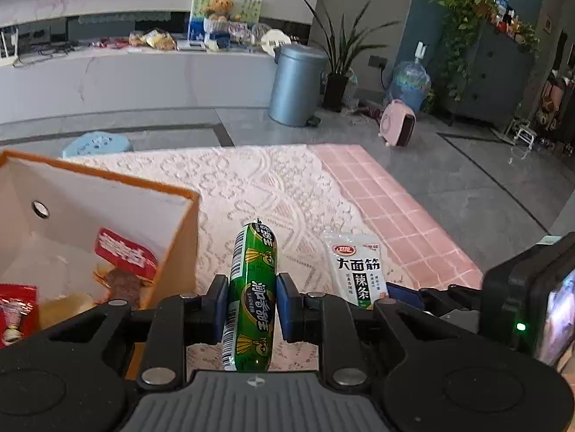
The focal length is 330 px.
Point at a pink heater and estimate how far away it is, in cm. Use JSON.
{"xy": [397, 120], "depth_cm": 157.1}
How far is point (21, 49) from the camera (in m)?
1.230
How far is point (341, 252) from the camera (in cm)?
30.4
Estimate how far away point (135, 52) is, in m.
1.364
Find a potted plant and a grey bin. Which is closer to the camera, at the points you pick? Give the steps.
Potted plant: at (342, 49), depth ≈ 173.2 cm
Grey bin: at (301, 65), depth ≈ 144.7 cm
Depths: 144.7 < 173.2
Closer to the camera: grey bin
